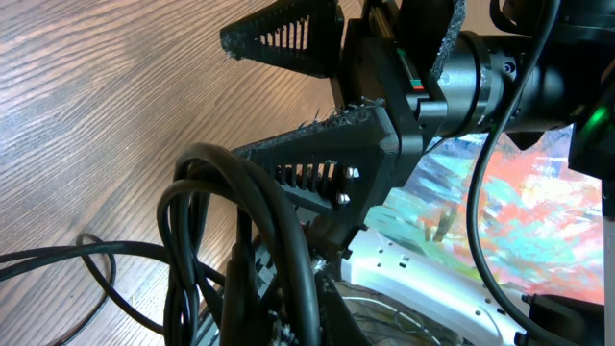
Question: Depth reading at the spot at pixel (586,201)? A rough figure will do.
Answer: 0.81 meters

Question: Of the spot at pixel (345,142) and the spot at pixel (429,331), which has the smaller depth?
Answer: the spot at pixel (345,142)

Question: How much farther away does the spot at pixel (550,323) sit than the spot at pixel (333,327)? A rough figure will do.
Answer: 0.24 meters

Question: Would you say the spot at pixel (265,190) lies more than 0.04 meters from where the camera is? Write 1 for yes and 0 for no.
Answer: 1

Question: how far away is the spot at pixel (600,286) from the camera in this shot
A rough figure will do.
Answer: 0.99 meters

